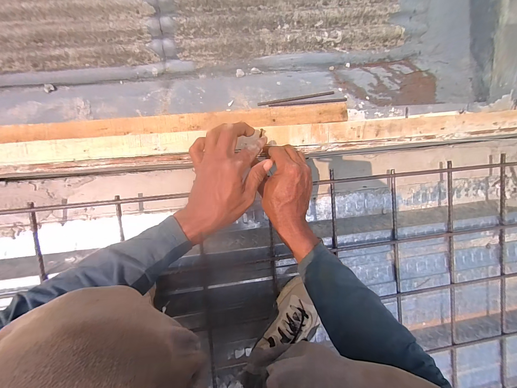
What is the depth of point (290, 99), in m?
0.76
